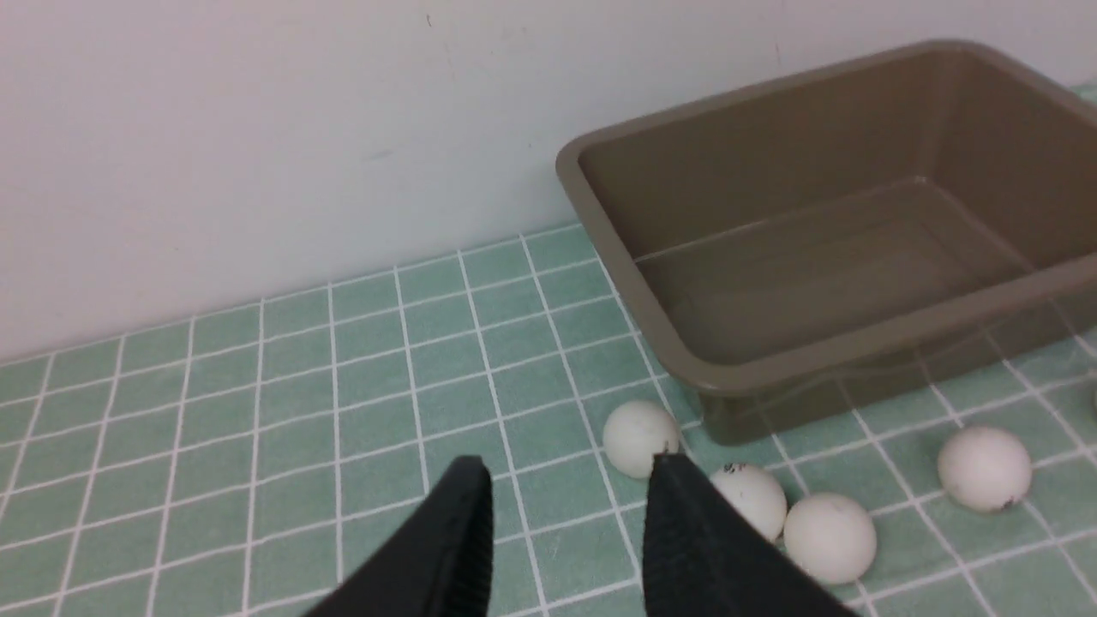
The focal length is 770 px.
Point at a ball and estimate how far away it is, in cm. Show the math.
Position in the image: (641, 427)
Edges: (610, 462), (667, 412)
Size in the image = sqrt((667 - 610)^2 + (462 - 412)^2) = 76 px
True size: about 3.9 cm
Distance from the camera = focal length * true size / size in the image = 770 * 3.9 / 76 = 39.5 cm
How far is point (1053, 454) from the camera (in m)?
0.405
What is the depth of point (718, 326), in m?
0.488
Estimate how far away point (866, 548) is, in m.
0.345
